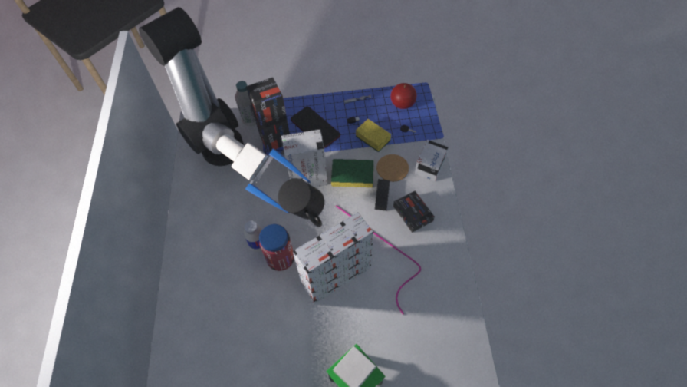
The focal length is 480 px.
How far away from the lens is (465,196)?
2.027 metres

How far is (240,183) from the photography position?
52.15 inches

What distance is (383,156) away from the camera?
135.7cm

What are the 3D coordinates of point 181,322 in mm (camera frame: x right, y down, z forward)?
(-379, 300, 1132)

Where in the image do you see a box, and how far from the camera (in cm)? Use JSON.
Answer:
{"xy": [431, 160], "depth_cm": 127.5}

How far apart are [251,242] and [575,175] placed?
59.96 inches

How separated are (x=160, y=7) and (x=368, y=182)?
1.323 metres

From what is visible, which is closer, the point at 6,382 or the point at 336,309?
the point at 336,309

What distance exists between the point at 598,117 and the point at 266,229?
1.804m

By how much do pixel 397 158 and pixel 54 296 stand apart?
4.679 ft

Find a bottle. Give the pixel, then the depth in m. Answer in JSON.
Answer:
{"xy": [244, 104], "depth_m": 1.346}

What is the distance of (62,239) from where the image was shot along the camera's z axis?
196.2 centimetres

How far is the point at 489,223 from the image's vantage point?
1961 mm

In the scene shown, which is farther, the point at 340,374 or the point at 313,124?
the point at 313,124

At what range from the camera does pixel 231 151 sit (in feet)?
3.713

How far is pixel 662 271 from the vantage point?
184.3 centimetres

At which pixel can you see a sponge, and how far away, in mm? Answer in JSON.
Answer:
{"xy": [352, 173], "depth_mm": 1302}

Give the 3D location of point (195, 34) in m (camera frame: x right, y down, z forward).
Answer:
(-0.327, -0.351, 1.072)

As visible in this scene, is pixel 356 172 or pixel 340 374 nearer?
pixel 340 374

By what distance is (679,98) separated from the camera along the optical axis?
227.5 cm
